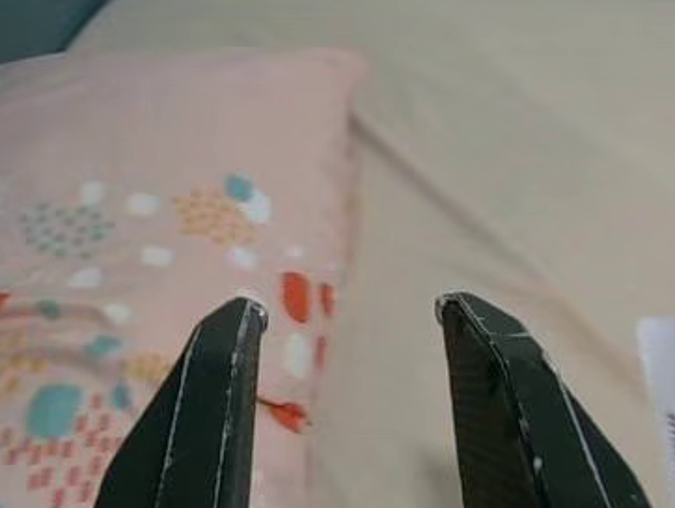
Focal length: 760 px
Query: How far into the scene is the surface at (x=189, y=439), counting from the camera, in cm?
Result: 7.9 cm
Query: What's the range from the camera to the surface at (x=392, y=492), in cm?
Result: 50.1 cm
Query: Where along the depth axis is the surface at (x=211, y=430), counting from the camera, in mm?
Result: 80 mm
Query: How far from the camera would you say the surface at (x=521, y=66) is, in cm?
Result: 86.0 cm
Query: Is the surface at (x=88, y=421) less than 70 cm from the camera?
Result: yes
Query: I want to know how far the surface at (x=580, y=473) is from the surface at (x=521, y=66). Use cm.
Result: 83.6 cm
